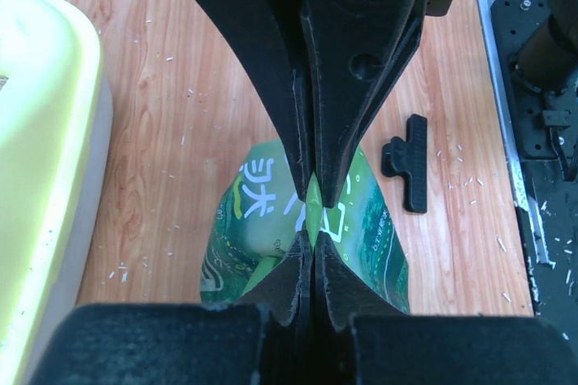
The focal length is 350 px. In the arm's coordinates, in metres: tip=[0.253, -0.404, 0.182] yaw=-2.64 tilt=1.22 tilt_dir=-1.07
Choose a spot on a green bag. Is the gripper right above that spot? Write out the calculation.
Green bag: at (260, 211)
Spot straight below the gripper: (314, 280)
Error right in the picture: about -0.027 m
Error up in the picture: about 0.018 m
Picture right, in the arm's axes = (cos(yaw), sin(yaw)) = (cos(-2.64), sin(-2.64)) = (-0.877, -0.481)
Picture up, in the arm's axes = (-sin(yaw), cos(yaw)) = (0.481, -0.877)
Move = error right * picture right + error up * picture up = -0.027 * (-0.877, -0.481) + 0.018 * (0.481, -0.877) = (0.032, -0.003) m
Target = tip + move = (0.253, -0.404) + (0.032, -0.003) = (0.285, -0.407) m
Length of the move = sqrt(0.032^2 + (-0.003)^2) = 0.032 m
Lined up (within 0.02 m)? 0.032 >= 0.02, so no
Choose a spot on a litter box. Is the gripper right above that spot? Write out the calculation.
Litter box: at (37, 134)
Spot straight below the gripper: (314, 280)
Error right in the picture: about -0.175 m
Error up in the picture: about 0.076 m
Picture right, in the arm's axes = (cos(yaw), sin(yaw)) = (cos(-2.64), sin(-2.64)) = (-0.877, -0.481)
Picture up, in the arm's axes = (-sin(yaw), cos(yaw)) = (0.481, -0.877)
Move = error right * picture right + error up * picture up = -0.175 * (-0.877, -0.481) + 0.076 * (0.481, -0.877) = (0.190, 0.018) m
Target = tip + move = (0.253, -0.404) + (0.190, 0.018) = (0.443, -0.386) m
Length of the move = sqrt(0.190^2 + 0.018^2) = 0.191 m
Lined up (within 0.02 m)? 0.191 >= 0.02, so no
